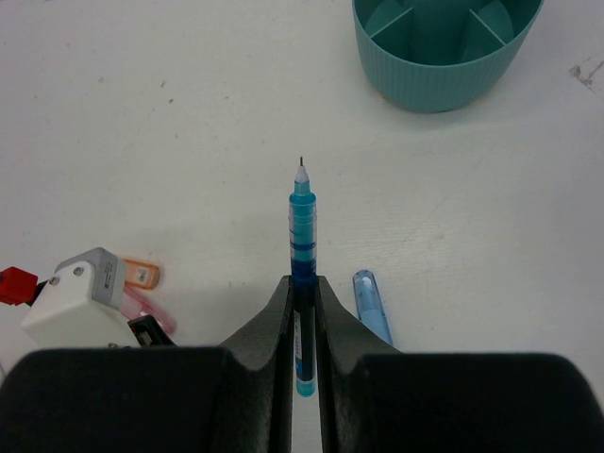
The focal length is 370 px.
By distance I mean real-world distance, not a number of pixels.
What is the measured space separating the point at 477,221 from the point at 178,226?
307 mm

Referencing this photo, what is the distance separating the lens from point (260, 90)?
41.8 cm

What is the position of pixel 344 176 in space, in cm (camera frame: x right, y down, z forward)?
(3.6, -5.7, 38.1)

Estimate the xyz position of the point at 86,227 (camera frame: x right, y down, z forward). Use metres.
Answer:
(-0.261, -0.005, 0.430)

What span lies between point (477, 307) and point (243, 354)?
0.310 meters

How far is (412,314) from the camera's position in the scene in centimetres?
34.4

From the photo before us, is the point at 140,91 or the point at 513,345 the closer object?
the point at 513,345

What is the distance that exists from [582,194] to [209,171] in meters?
0.369

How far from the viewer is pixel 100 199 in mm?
433

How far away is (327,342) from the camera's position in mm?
86

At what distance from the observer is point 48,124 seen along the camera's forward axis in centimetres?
46.9

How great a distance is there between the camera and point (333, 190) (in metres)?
0.380

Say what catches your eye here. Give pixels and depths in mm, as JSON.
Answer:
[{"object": "light-blue highlighter", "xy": [370, 304], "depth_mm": 341}, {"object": "teal organizer", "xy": [434, 84], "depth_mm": 308}, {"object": "blue pen", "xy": [302, 222], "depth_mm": 126}]

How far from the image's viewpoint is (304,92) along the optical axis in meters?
0.407

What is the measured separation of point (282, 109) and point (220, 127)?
0.242ft

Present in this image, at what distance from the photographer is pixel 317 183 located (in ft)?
1.263

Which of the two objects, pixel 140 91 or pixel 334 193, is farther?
pixel 140 91

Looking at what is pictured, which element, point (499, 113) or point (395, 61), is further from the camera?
point (499, 113)
